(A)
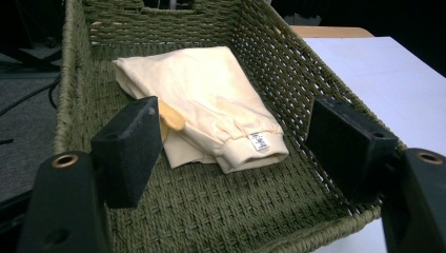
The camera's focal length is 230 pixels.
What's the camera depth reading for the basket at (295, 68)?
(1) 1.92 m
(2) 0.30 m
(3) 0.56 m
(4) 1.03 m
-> (2)
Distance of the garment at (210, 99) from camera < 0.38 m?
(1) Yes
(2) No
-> (1)
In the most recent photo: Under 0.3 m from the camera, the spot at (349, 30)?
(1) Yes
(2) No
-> (2)
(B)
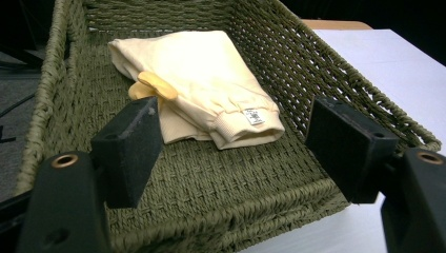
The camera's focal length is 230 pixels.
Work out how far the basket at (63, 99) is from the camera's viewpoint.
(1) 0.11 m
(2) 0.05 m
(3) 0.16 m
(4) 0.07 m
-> (3)
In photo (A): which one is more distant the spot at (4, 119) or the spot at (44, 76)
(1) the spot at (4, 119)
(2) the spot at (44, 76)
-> (2)
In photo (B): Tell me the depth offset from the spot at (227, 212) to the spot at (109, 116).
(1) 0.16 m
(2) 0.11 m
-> (1)
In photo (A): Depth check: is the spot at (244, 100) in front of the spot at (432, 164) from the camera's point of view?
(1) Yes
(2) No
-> (2)
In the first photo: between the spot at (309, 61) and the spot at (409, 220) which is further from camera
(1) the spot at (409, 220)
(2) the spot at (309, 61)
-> (2)
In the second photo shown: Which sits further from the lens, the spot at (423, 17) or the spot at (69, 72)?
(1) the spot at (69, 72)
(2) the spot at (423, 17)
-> (2)
